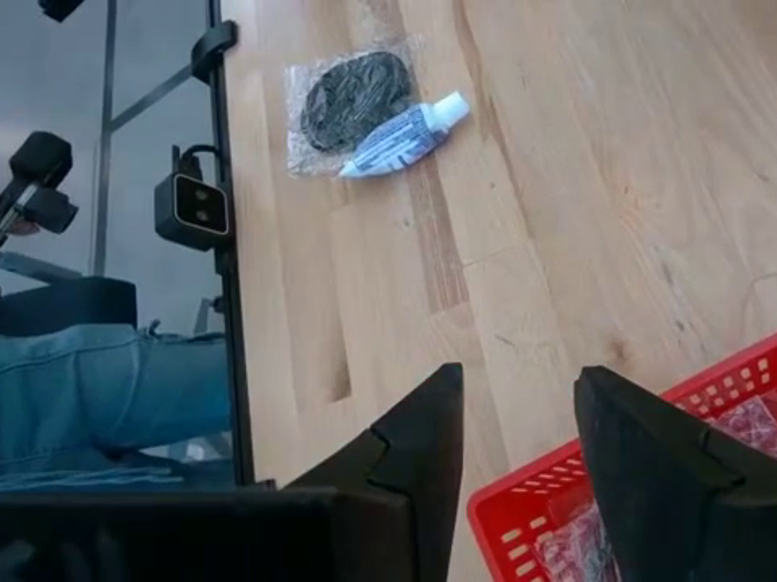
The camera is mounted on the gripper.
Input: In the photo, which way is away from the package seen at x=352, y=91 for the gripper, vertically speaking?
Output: down
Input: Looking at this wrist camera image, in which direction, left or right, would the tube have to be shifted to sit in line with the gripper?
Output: right
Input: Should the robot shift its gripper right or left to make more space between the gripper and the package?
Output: right
